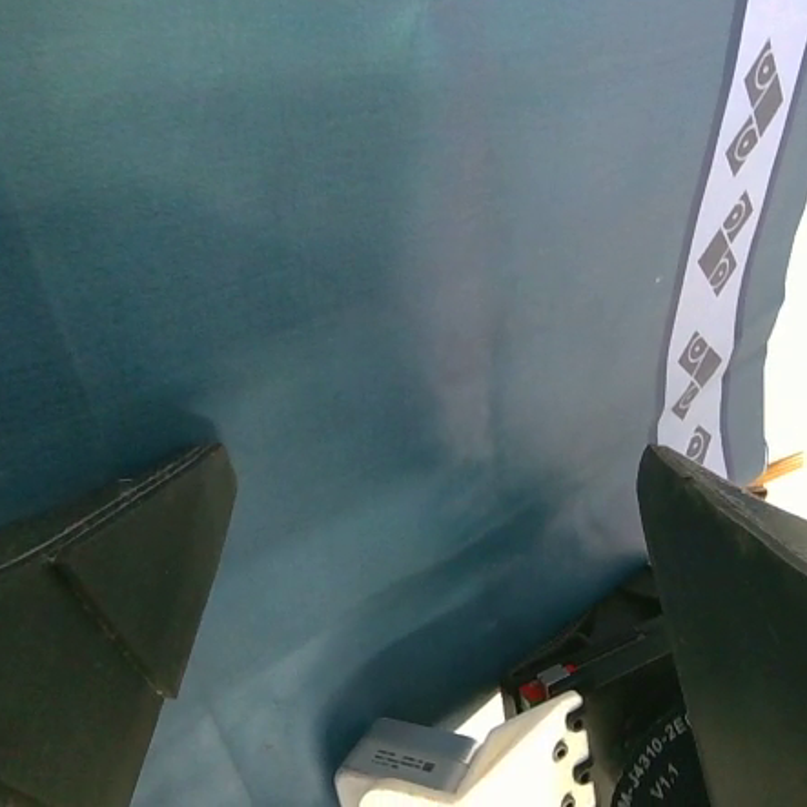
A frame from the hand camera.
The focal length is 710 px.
Q1. What lateral offset separates the placemat located at x=317, y=206 from the gripper's fingertips?
A1. Left by 0.8 inches

Q2. how far do I still have to push forward to be even with the placemat located at x=317, y=206
a. 0.5 inches
b. 1.1 inches
c. 0.2 inches
d. 0.1 inches
A2. b. 1.1 inches

